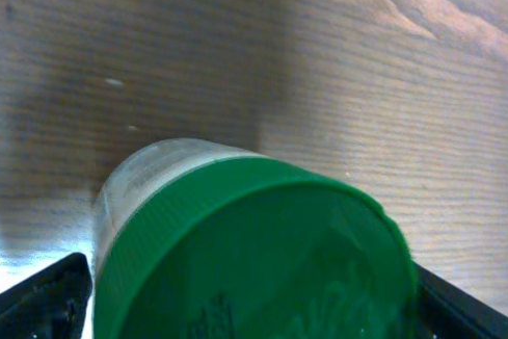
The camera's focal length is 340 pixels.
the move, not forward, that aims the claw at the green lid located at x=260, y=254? 0.6 centimetres right, then 2.6 centimetres up
